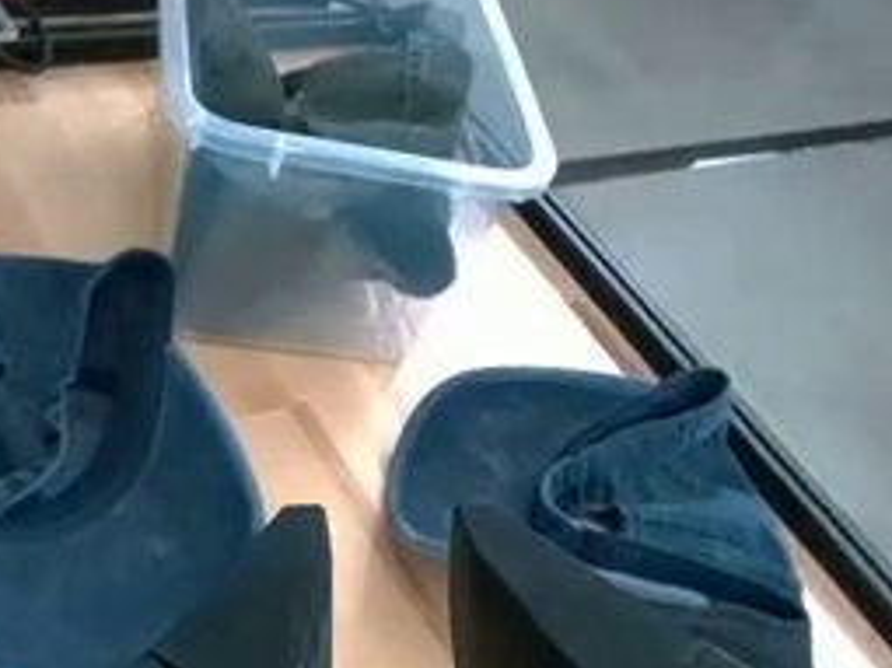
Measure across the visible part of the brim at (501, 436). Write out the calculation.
Physical size ≈ 6.6 cm
Edges: (449, 381), (538, 475)
Apparent size = √((538 − 449)² + (475 − 381)²) = 129 px
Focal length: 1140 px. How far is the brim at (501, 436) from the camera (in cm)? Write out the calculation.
Depth = focal length × physical size ÷ apparent size = 1140 × 6.6 ÷ 129 = 58.3 cm
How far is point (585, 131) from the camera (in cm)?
252.7
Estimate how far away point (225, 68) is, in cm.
56.1
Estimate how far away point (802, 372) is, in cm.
215.6
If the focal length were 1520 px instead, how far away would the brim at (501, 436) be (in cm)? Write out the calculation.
Depth = focal length × physical size ÷ apparent size = 1520 × 6.6 ÷ 129 = 77.8 cm
